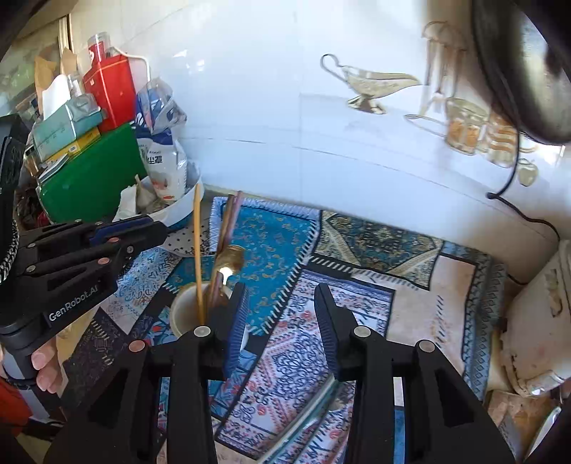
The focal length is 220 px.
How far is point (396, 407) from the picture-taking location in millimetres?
211

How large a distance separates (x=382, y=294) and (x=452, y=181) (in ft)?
0.721

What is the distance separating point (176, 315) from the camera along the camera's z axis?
0.248 meters

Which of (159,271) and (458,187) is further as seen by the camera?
(159,271)

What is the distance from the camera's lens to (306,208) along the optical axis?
0.407 meters

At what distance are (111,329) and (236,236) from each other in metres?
0.335

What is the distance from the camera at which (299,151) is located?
13.75 inches

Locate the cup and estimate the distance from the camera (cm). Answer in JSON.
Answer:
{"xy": [185, 314], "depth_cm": 26.3}

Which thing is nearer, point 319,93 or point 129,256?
point 129,256

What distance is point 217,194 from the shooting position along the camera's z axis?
50.3 cm

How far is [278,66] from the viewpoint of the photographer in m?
0.250

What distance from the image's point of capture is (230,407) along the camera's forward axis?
0.235 m

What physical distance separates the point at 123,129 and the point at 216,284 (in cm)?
44.6

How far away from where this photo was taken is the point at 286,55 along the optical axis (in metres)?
0.233

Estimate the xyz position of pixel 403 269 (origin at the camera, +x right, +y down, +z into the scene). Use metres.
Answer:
(0.236, 0.064, 0.369)

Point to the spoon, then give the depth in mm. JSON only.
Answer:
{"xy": [230, 262], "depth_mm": 246}

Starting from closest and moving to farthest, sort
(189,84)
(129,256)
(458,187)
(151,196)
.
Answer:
(129,256)
(458,187)
(189,84)
(151,196)

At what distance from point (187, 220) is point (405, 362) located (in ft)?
1.618

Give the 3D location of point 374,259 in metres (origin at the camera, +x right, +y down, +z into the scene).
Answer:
(0.181, 0.045, 0.392)
